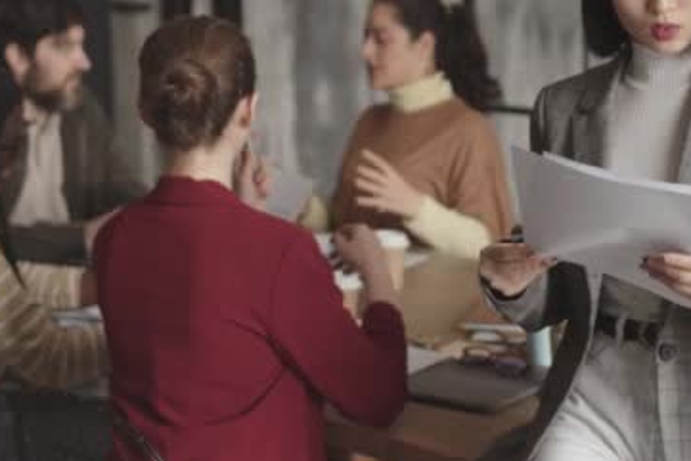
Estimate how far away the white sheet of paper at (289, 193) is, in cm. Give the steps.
Edges: (268, 179), (313, 194)
Physical span ≈ 8.9 cm
Apparent span = sqrt((313 - 268)^2 + (194 - 179)^2) = 47 px
Focal length ≈ 1770 px
Depth = focal length * physical span / apparent span = 1770 * 8.9 / 47 = 335.2 cm
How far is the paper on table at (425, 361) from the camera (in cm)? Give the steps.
Edges: (407, 373), (448, 356)
Physical span ≈ 7.4 cm
Apparent span = sqrt((448 - 407)^2 + (373 - 356)^2) = 44 px
Depth = focal length * physical span / apparent span = 1770 * 7.4 / 44 = 297.7 cm
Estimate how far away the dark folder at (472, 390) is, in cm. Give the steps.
Edges: (409, 375), (533, 395)
Physical span ≈ 19.5 cm
Apparent span = sqrt((533 - 409)^2 + (395 - 375)^2) = 126 px
Depth = focal length * physical span / apparent span = 1770 * 19.5 / 126 = 273.9 cm
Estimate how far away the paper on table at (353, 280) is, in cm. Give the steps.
Edges: (326, 259), (427, 254)
Physical span ≈ 20.9 cm
Apparent span = sqrt((427 - 326)^2 + (259 - 254)^2) = 101 px
Depth = focal length * physical span / apparent span = 1770 * 20.9 / 101 = 366.3 cm
